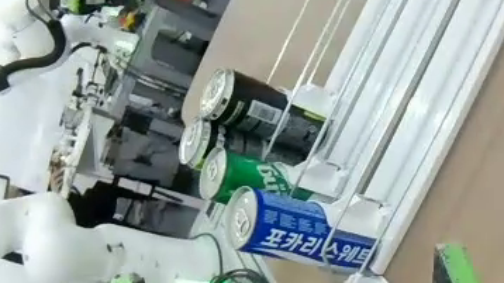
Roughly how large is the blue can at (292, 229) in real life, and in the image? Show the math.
True size ≈ 12.9 cm
Opposite edges: (225, 214), (371, 247)
Size in pixels = √((371 - 225)² + (247 - 214)²) = 150 px
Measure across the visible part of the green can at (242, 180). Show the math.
True size ≈ 10.8 cm
Opposite edges: (201, 170), (309, 197)
Size in pixels = √((309 - 201)² + (197 - 170)²) = 111 px
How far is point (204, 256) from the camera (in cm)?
99.9
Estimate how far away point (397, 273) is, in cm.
43.9
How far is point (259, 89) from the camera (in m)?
0.515
